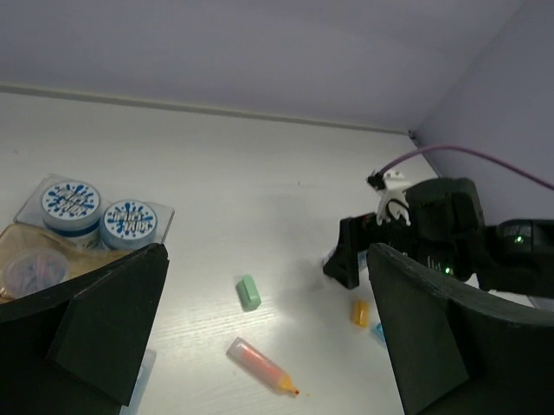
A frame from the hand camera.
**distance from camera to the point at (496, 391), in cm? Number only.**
6.5

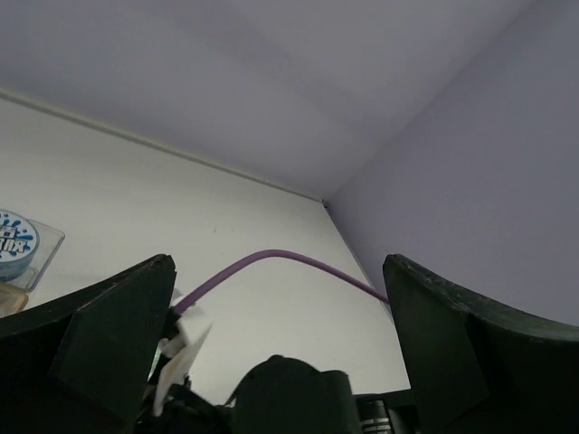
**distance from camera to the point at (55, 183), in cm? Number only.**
46.9

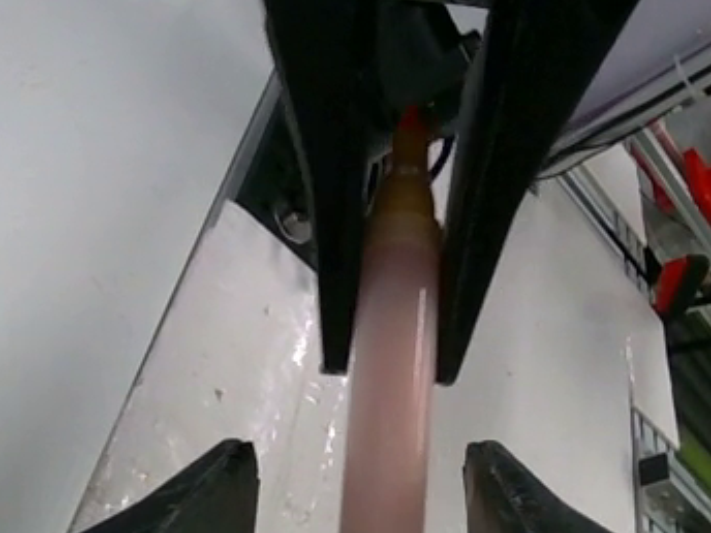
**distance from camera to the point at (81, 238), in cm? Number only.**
38.2

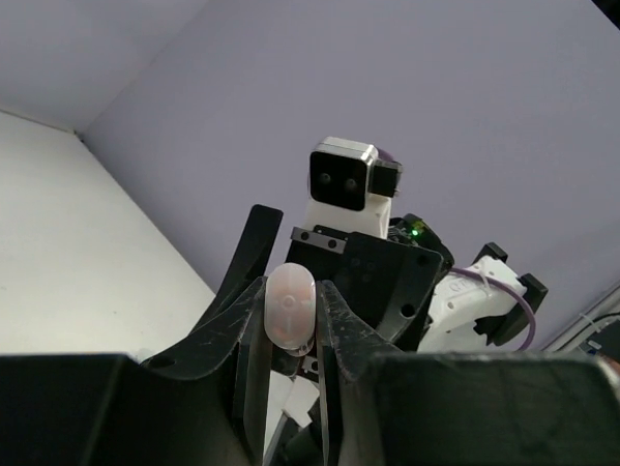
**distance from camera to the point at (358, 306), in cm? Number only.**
25.3

